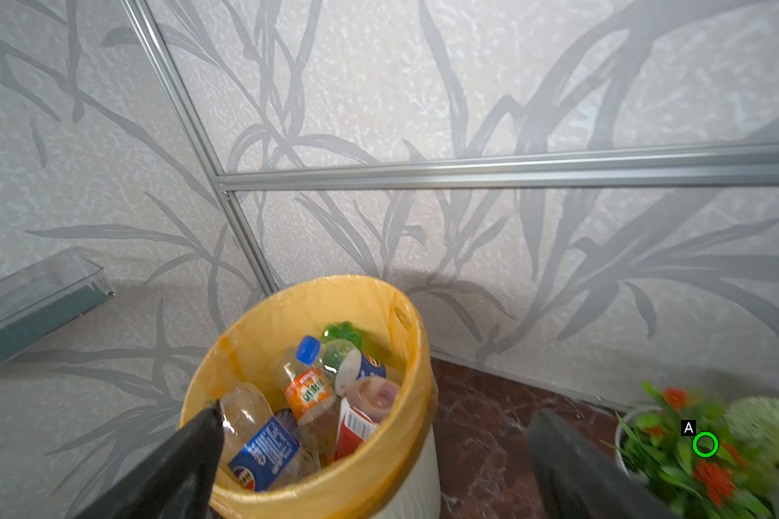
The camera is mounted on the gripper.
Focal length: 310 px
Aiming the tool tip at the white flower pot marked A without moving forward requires 31.6 cm to the right and 19.8 cm down.
